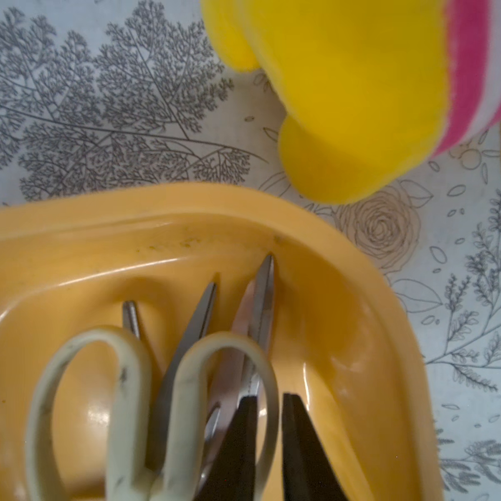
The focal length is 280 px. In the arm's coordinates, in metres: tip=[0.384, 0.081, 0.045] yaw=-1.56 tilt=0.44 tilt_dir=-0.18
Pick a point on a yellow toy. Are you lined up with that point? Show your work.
Yellow toy: at (394, 77)
Going straight down, the gripper lands at: (265, 376)
Error right in the picture ≈ 0.019 m
Error up in the picture ≈ 0.083 m
Picture right, in the arm's axes = (cos(yaw), sin(yaw)) = (cos(-1.56), sin(-1.56)) = (0.011, -1.000)
Picture up, in the arm's axes = (-sin(yaw), cos(yaw)) = (1.000, 0.011)
Move = error right × picture right + error up × picture up = 0.019 × (0.011, -1.000) + 0.083 × (1.000, 0.011) = (0.083, -0.018) m
Goal = tip + move = (0.384, 0.081) + (0.083, -0.018) = (0.467, 0.063) m
Length of the move = √(0.083² + (-0.018)²) = 0.085 m
Lined up (within 0.02 m)? 0.085 ≥ 0.02, so no
